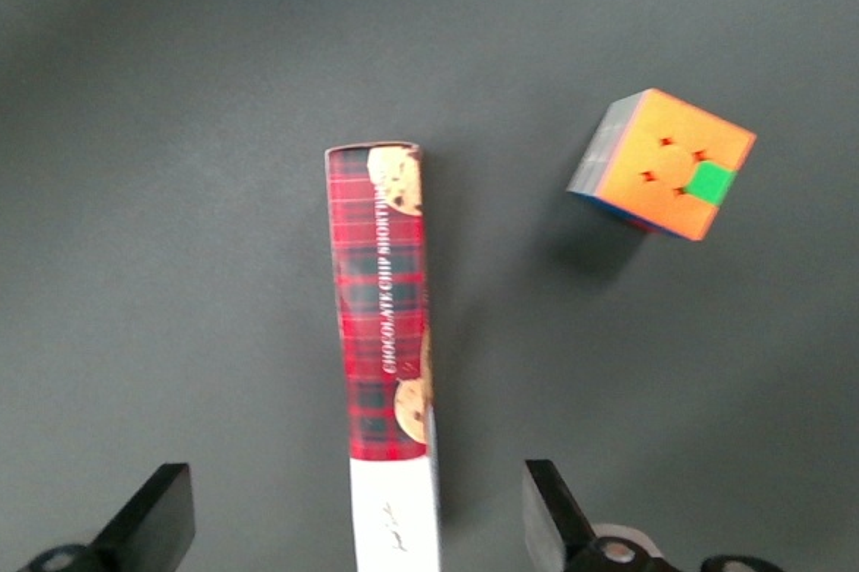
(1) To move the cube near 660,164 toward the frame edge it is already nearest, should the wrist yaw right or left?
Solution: Left
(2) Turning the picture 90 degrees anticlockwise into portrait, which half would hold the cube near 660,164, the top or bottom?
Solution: Top
